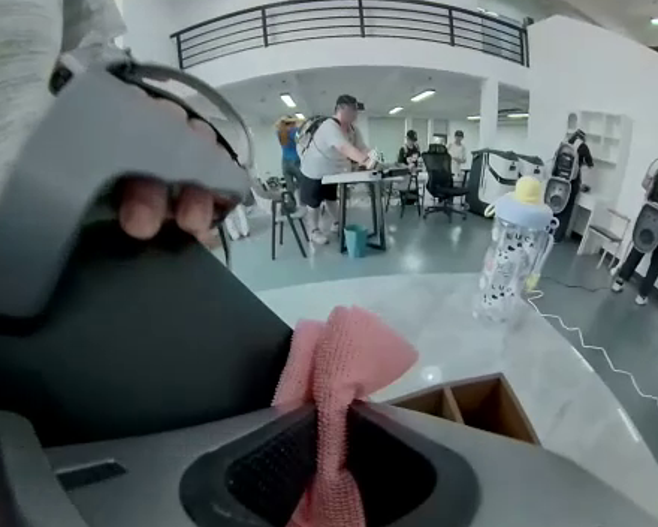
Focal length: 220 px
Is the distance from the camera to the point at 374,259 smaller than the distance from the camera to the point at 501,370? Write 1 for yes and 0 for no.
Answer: 0
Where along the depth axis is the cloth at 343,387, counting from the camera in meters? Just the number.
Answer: 0.09
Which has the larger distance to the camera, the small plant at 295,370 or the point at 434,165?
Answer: not in view
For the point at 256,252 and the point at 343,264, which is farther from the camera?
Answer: point at 256,252
